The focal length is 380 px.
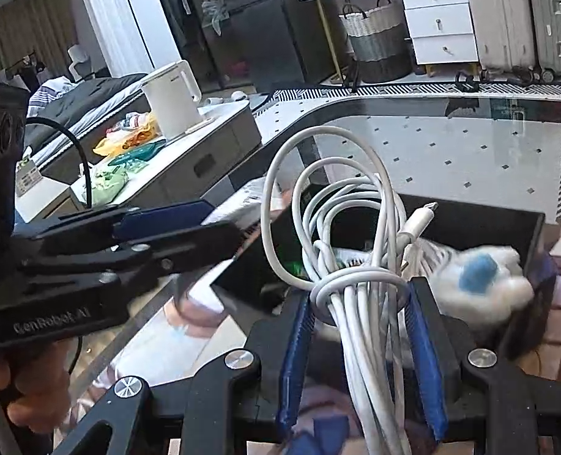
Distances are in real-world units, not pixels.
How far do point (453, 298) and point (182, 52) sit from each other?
3325 mm

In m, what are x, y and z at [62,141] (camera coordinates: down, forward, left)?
(-0.384, 1.601, 1.102)

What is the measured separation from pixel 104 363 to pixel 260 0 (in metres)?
2.33

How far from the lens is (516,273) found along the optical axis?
14.2cm

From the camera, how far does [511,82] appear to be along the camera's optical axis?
1.46m

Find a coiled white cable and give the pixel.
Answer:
(360,263)

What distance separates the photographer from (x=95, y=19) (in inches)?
117.81

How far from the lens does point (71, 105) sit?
1866mm

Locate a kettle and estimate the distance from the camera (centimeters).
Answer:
[170, 104], 113.0 centimeters

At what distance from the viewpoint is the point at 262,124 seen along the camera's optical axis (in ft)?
6.79

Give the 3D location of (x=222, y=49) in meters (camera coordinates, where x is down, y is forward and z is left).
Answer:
(-1.361, 2.685, 0.505)

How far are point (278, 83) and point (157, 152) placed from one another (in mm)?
1576

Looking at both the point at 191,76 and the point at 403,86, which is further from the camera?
the point at 403,86

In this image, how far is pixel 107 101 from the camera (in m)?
1.86

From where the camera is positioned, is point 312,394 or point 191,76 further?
point 191,76

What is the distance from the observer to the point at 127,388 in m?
0.07

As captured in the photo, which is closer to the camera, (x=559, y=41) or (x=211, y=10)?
(x=559, y=41)

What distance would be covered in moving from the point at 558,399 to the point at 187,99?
1.25 metres

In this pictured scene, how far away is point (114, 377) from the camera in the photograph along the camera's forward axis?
0.30m
